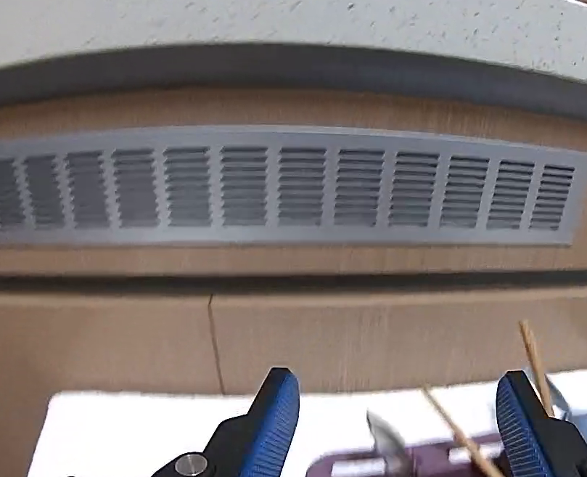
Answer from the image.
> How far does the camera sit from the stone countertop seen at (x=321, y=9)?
21.8 centimeters
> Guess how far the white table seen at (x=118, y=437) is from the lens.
32.3 centimeters
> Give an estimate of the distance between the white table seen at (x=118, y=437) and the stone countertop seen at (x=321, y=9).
34.0 centimeters
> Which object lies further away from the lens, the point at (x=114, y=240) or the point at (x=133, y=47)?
The point at (x=114, y=240)
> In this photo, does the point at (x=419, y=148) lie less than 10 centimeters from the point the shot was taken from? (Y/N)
N
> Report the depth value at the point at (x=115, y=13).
21.5 centimeters
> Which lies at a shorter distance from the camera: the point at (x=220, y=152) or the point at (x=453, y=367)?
The point at (x=220, y=152)
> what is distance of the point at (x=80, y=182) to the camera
28.5 centimeters
